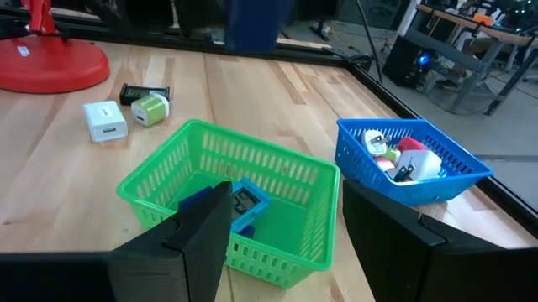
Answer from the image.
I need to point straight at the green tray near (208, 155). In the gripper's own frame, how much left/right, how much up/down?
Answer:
left by 73 mm; down by 51 mm
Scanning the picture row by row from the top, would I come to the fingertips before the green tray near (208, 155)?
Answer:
no
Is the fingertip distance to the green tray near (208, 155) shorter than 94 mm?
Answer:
no
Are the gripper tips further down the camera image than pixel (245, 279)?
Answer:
no
